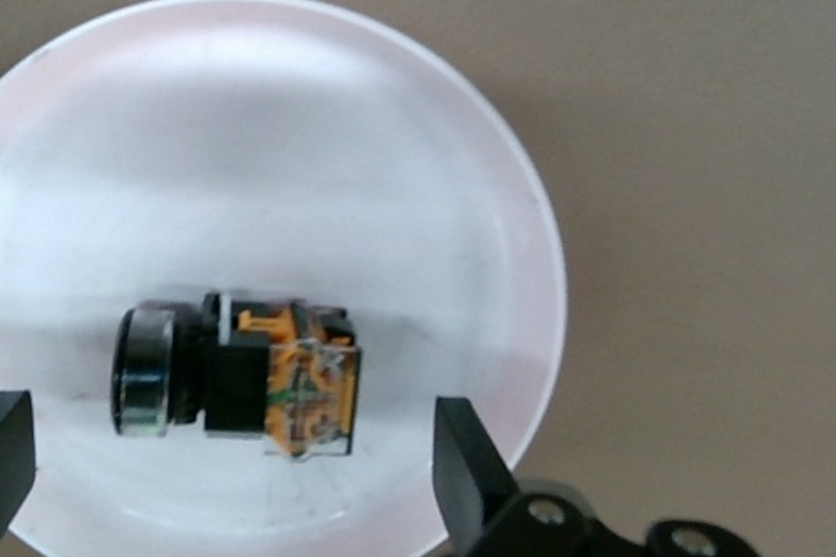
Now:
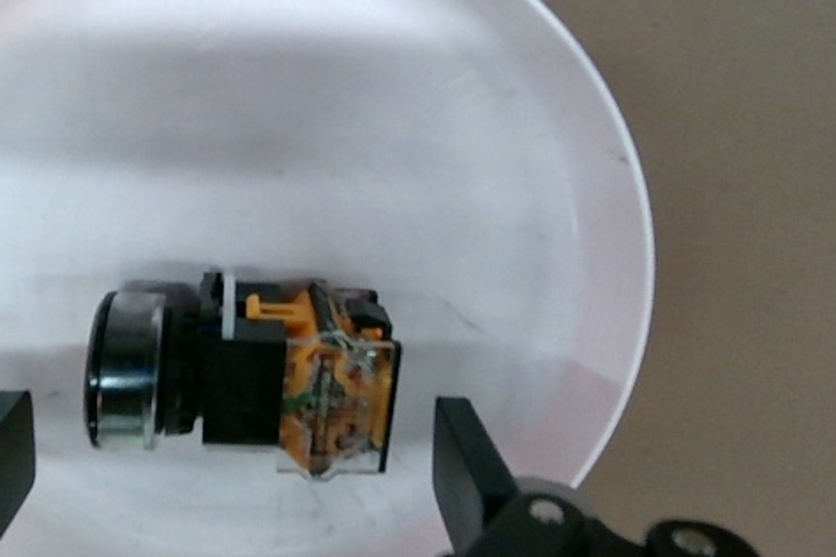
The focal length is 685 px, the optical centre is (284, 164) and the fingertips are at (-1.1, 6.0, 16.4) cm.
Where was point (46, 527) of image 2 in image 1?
[73, 509]
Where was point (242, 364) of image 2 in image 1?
[236, 366]
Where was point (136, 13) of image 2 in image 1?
[153, 85]
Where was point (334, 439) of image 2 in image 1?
[309, 427]
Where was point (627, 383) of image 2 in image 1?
[549, 381]
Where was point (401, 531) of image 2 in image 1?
[372, 512]
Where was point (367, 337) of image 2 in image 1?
[336, 344]
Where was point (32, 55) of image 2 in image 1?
[71, 119]
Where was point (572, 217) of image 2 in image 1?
[502, 248]
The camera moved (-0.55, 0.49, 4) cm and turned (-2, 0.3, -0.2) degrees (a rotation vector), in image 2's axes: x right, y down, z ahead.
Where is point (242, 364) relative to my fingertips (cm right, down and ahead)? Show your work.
In image 1: (236, 366)
Lens distortion: small
Without the rotation = (236, 366) rotated by (2, -0.3, 0.2) degrees = (232, 340)
Shift in y = 340 - 364 = -24 px
Pixels from centre = 340 - 164 = 176 px
Depth = (focal length · move down - pixels from centre · move ahead) / shift = (685 · 0.49 - 176 · 4) / (-24) = (335.65 - 704) / (-24) = -368.35 / (-24) = 15.3 cm
Right of the camera = (x - centre x) · depth / focal length = (242 - 284) · 15.3 / 685 = -0.9 cm
Down from the camera = (y - centre y) · depth / focal length = (364 - 164) · 15.3 / 685 = 4.5 cm
Offset = (right, down, depth) - fingertips = (-0.9, 4.5, 15.3) - (-1.1, 6.0, 16.4) = (0.2, -1.5, -1.1) cm
If I closed now, would that point be between the fingertips? maybe
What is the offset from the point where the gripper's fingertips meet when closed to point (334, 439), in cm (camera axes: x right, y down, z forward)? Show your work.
In image 1: (309, 427)
Lens distortion: small
Without the rotation = (309, 427) rotated by (2, -0.3, 0.2) degrees = (304, 400)
Shift in y = 400 - 439 = -39 px
Pixels from centre = 400 - 164 = 236 px
Depth = (focal length · move down - pixels from centre · move ahead) / shift = (685 · 0.49 - 236 · 4) / (-39) = (335.65 - 944) / (-39) = -608.35 / (-39) = 15.6 cm
Right of the camera = (x - centre x) · depth / focal length = (334 - 284) · 15.6 / 685 = 1.1 cm
Down from the camera = (y - centre y) · depth / focal length = (439 - 164) · 15.6 / 685 = 6.3 cm
Offset = (right, down, depth) - fingertips = (1.1, 6.3, 15.6) - (-1.1, 6.0, 16.4) = (2.2, 0.3, -0.8) cm
If I closed now, would that point be between the fingertips? maybe
